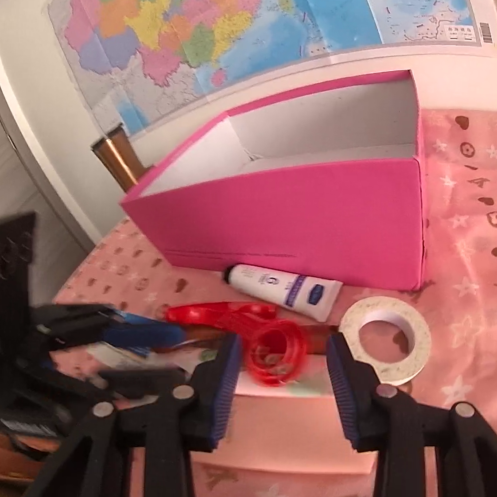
> Is the width of the white tube over 7 centimetres? (yes/no)
no
> is the white tube left or right of the white tape roll in this picture?
left
> Which way, left or right, should the white tape roll be dragged across the image to reach the open pink box at x=293, y=219?
left
> To reach the white tape roll in this image, which way should the open pink box at x=293, y=219 go vertically?
down
